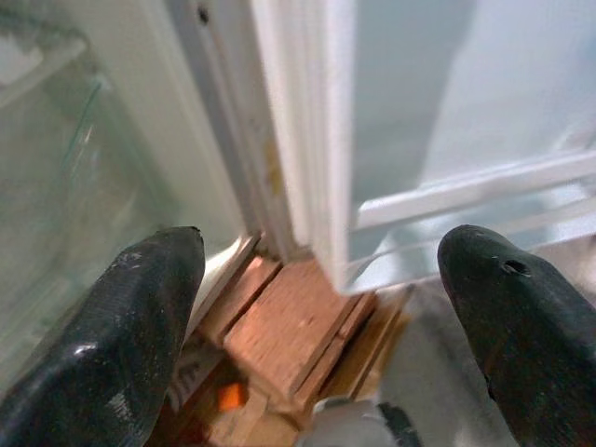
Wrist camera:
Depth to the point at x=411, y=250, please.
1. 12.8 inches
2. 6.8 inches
1
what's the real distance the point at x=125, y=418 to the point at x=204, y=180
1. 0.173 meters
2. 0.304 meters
2
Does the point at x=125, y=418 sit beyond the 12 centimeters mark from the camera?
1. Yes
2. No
2
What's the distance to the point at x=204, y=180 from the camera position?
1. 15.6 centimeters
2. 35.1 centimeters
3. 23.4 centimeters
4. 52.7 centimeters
2
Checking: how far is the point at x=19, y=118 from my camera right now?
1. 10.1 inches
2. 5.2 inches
1
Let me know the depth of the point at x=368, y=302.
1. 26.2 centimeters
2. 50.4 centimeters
2
